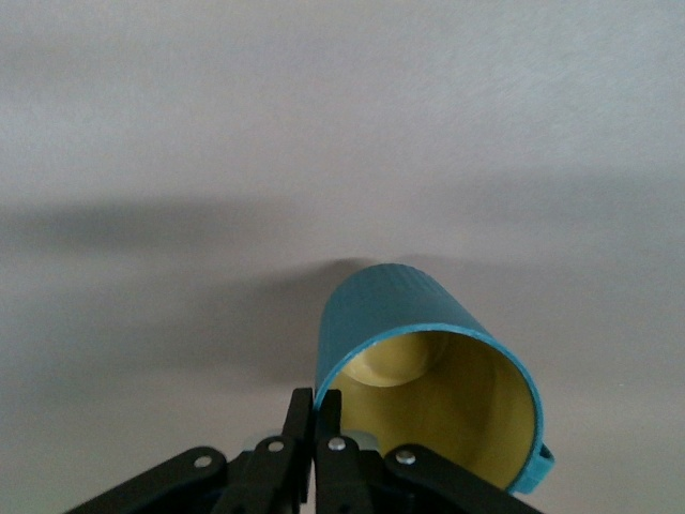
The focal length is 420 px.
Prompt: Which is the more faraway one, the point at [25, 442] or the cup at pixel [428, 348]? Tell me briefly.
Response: My answer is the point at [25, 442].

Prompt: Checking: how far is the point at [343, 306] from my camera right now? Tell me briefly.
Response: Roughly 0.181 meters.

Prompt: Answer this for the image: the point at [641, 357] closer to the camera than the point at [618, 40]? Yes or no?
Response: No

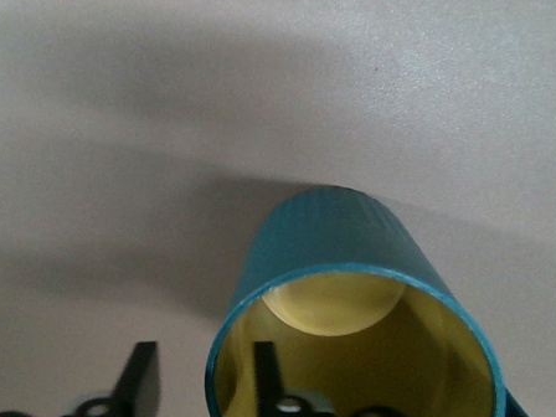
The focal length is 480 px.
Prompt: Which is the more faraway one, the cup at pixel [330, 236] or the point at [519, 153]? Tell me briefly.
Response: My answer is the point at [519, 153].

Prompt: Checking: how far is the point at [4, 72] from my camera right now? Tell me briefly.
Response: Roughly 0.207 meters.

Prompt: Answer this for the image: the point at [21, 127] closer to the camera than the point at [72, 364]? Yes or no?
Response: Yes

